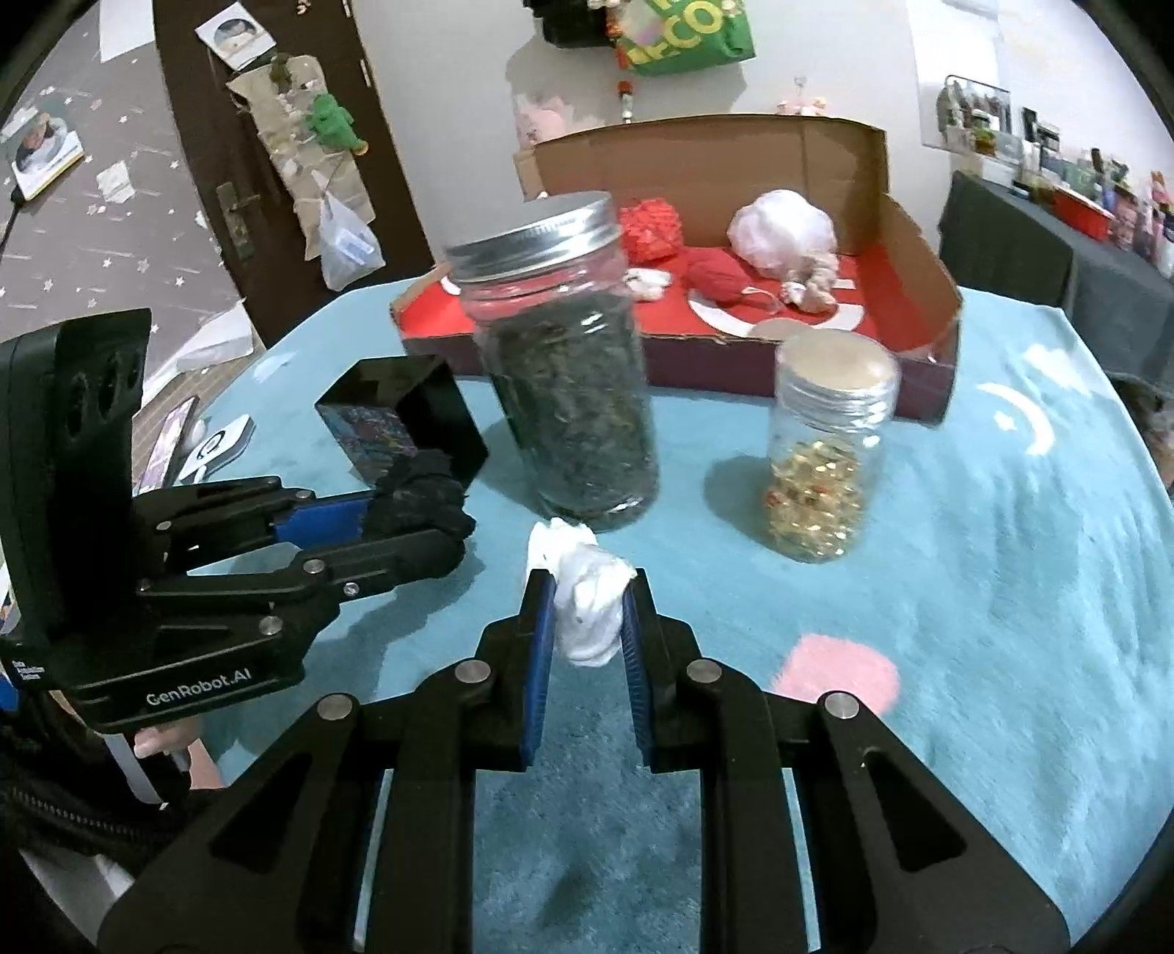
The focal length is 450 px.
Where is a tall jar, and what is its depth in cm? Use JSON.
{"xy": [544, 293], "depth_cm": 12.1}
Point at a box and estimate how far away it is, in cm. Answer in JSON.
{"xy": [711, 166], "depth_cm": 34.9}
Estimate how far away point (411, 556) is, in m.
0.136
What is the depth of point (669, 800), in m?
0.108
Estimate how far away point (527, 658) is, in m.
0.081
